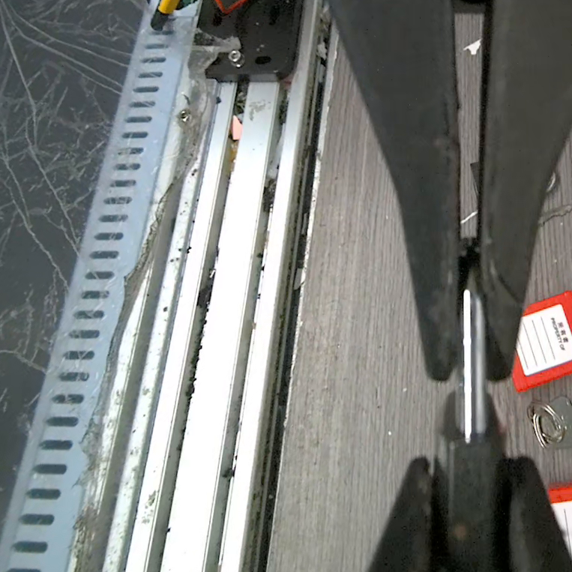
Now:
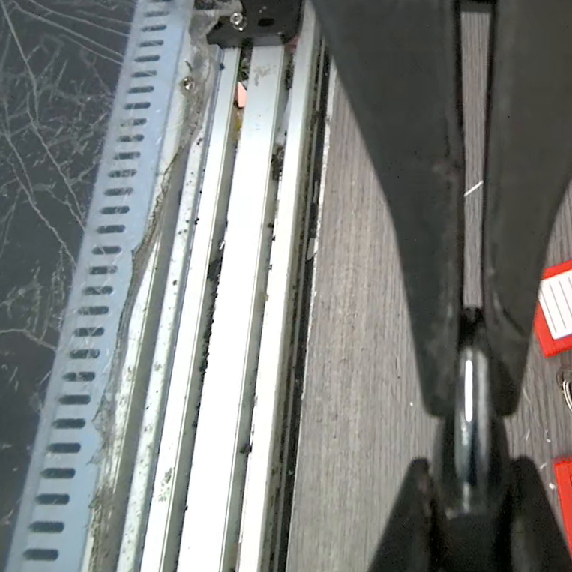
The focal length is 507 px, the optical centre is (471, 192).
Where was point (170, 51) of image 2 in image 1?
[169, 83]
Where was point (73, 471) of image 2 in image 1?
[58, 492]
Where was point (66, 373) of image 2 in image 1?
[55, 395]
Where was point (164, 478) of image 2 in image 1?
[148, 501]
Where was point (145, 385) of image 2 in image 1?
[133, 409]
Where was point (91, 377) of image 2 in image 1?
[80, 400]
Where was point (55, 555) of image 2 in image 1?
out of view
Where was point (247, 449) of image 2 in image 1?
[229, 473]
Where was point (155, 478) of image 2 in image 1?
[139, 501]
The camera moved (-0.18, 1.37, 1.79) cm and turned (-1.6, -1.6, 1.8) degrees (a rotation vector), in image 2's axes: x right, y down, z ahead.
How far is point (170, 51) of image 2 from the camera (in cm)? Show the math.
In image 1: (169, 83)
Lens distortion: small, but non-square pixels can throw off triangulation
Depth by eye ~ 33.5 cm
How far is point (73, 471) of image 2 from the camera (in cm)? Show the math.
In image 1: (58, 492)
Lens distortion: small, but non-square pixels can throw off triangulation
Depth by eye ~ 25.9 cm
